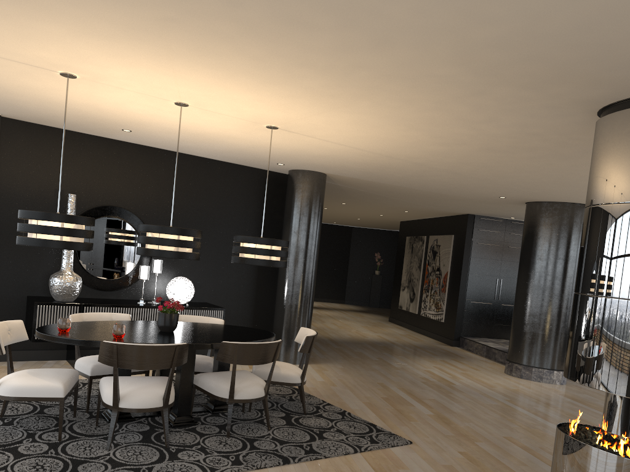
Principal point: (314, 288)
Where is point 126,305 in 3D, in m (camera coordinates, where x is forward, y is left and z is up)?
(6.35, 2.21, -0.21)

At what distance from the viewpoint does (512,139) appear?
186 inches

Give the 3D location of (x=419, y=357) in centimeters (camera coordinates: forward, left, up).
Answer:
(942, -182, -121)

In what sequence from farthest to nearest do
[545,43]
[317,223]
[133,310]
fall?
[317,223]
[133,310]
[545,43]

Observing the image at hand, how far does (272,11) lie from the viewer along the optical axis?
2.68 m

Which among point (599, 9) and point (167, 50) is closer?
point (599, 9)

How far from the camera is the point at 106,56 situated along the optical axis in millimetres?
3608

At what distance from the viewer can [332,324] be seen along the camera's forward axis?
1291 cm

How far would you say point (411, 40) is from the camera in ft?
9.37

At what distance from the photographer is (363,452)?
4452 millimetres

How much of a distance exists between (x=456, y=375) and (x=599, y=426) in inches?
181

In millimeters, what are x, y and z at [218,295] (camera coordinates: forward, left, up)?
(7665, 1359, -112)

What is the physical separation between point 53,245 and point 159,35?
1731 mm

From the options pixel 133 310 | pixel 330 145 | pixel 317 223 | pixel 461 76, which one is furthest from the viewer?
pixel 317 223

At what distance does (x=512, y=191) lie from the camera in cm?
758

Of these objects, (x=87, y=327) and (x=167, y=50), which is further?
(x=87, y=327)

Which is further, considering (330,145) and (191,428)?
(330,145)

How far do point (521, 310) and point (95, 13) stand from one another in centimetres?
729

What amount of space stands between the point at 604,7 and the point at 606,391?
7.26ft

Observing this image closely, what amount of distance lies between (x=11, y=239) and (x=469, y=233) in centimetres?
821

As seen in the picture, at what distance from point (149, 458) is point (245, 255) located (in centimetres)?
203

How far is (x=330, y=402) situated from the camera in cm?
586

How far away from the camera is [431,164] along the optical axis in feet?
20.4
